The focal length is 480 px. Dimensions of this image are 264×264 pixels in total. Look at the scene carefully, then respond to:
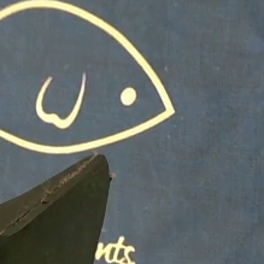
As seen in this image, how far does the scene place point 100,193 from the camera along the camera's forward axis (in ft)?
0.48

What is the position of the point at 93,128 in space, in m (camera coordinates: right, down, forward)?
(-0.025, -0.003, 0.340)

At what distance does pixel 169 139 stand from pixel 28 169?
0.367 feet

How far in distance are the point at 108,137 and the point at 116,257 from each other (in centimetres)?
8.6

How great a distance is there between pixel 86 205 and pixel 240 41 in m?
0.20

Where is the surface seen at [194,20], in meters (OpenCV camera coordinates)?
(0.040, -0.072, 0.299)

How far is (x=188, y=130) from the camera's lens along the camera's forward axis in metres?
0.31

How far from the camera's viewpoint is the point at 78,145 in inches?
13.67

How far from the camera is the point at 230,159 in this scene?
306 mm

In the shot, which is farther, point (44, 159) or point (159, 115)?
point (44, 159)

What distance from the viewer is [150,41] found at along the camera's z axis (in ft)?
1.03

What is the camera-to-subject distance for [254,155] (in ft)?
0.98

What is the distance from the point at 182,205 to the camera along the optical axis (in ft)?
1.06

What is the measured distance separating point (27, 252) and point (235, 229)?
24.0 centimetres

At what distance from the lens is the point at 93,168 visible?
13.7 cm

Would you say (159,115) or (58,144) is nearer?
(159,115)

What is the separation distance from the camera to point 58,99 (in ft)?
1.14

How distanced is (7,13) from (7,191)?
0.13 m

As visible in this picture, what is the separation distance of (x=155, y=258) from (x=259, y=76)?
0.481ft

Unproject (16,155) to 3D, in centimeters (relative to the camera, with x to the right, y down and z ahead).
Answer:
(-8.3, 1.6, 36.9)
